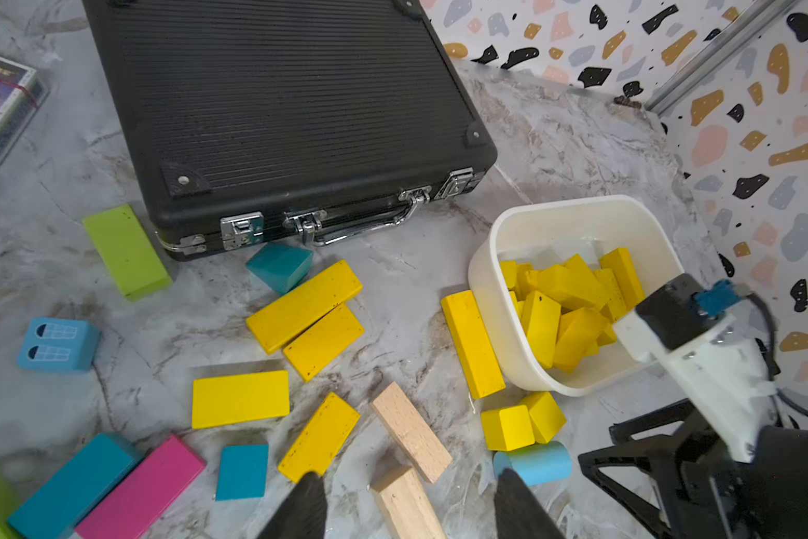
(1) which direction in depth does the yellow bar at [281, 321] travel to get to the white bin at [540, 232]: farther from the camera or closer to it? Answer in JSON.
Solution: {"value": "farther"}
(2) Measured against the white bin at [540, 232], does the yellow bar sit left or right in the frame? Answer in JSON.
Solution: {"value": "left"}
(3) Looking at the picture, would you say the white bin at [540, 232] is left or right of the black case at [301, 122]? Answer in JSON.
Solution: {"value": "right"}
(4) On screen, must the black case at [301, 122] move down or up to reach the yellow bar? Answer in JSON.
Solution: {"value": "down"}
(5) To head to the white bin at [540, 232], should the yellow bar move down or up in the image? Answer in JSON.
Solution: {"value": "up"}
